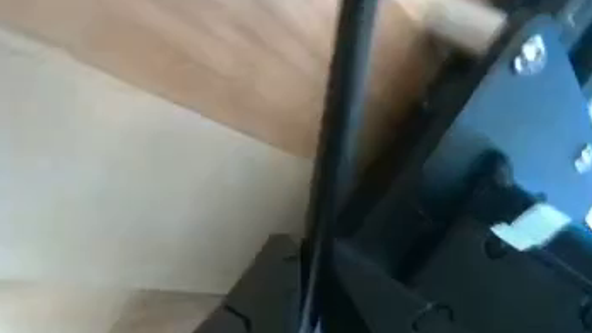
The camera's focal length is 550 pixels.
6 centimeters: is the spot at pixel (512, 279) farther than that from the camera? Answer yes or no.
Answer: Yes
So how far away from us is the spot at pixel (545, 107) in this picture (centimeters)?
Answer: 14.5 centimeters
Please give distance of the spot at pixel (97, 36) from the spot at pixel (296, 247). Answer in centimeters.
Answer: 4.9 centimeters
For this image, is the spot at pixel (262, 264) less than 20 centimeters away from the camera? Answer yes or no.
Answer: Yes
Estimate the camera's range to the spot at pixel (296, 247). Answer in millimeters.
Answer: 100 millimeters
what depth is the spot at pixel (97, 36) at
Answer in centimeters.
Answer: 7.8 centimeters
